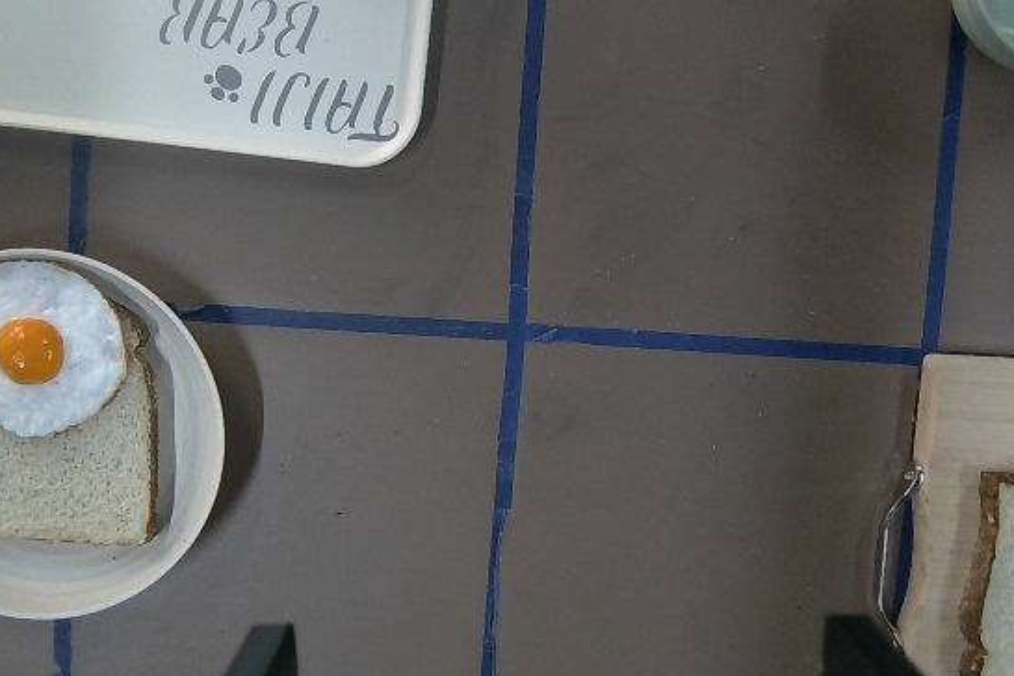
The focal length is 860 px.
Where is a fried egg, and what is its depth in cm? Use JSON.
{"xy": [38, 363], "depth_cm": 44.8}
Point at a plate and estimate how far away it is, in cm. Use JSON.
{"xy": [17, 578], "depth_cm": 47.9}
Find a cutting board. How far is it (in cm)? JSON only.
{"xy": [1003, 415], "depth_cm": 48.7}
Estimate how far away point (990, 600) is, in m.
0.48
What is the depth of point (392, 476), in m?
0.49
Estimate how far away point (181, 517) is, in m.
0.47
